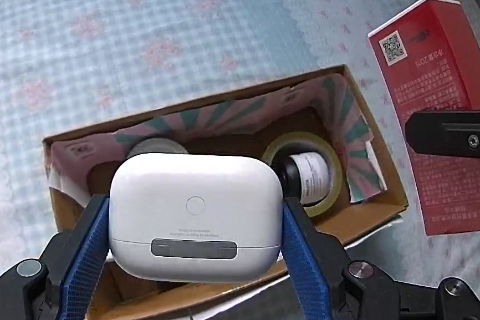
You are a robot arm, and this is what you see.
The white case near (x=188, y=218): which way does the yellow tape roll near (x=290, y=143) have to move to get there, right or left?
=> left
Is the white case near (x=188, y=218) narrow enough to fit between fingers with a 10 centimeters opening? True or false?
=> true
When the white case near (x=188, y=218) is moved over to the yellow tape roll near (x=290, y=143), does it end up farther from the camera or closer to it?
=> farther
